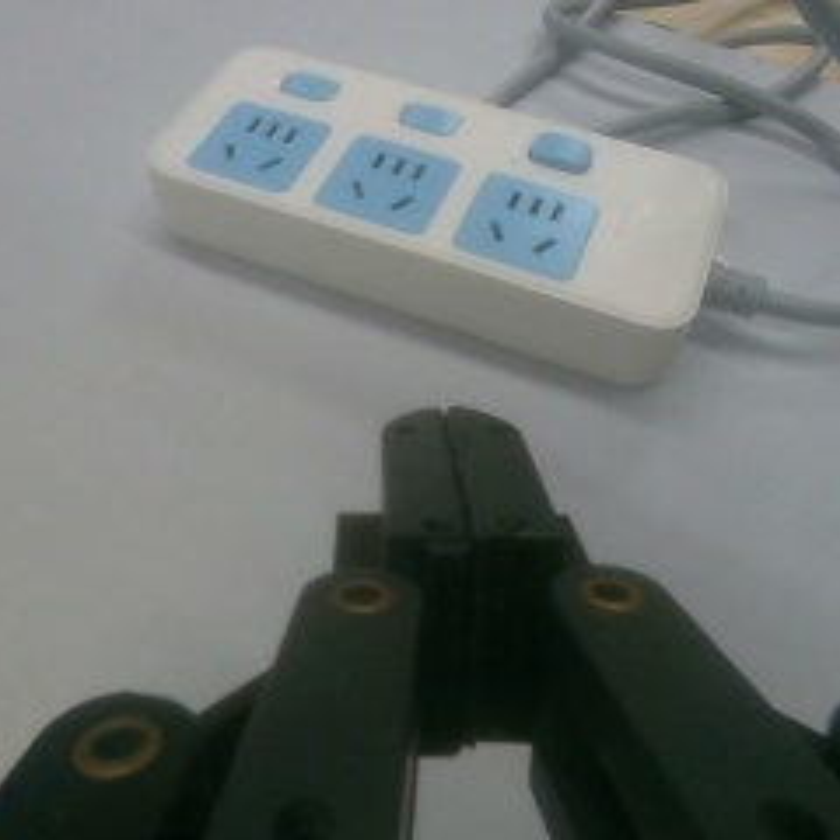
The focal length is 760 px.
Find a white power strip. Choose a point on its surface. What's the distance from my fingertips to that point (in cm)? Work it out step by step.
Where the fingertips would meet: pixel (437, 464), depth ~ 11.2 cm
White power strip: pixel (442, 204), depth ~ 21.6 cm
Forward = object depth - fingertip depth = 21.6 - 11.2 = 10.4 cm
Right of the fingertips ~ 1.0 cm
Down from the fingertips ~ -6.8 cm
Total distance = sqrt(forward**2 + right**2 + down**2) = sqrt(10.4**2 + 1.0**2 + (-6.8)**2) = 12.5 cm
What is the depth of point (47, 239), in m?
0.248
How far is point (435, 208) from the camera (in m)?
0.215
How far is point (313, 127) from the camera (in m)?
0.234
